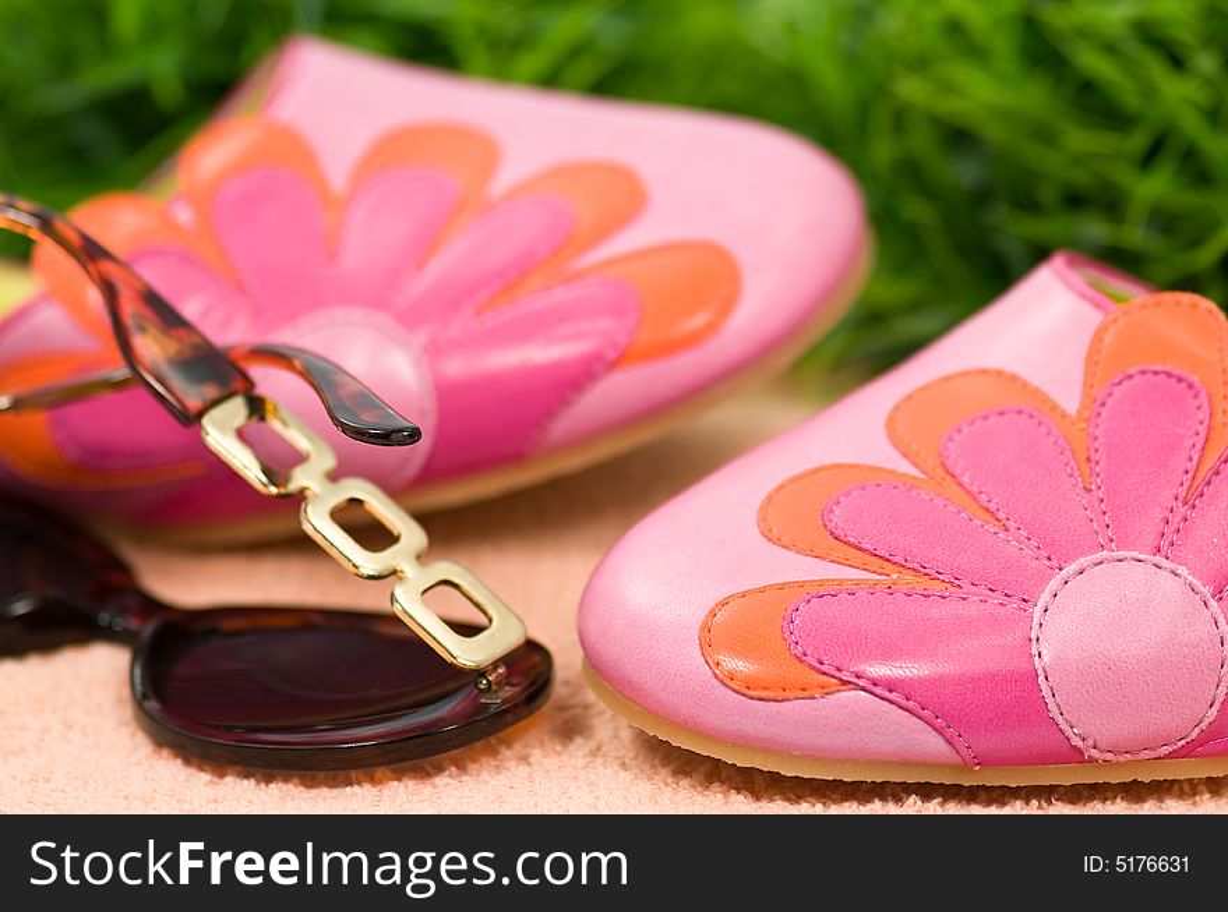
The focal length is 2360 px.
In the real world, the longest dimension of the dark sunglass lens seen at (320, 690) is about 5.9 cm.
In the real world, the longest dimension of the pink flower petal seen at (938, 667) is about 4.2 cm.
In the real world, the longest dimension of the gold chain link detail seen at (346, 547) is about 5.5 cm.
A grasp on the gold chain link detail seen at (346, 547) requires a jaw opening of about 1.2 cm.
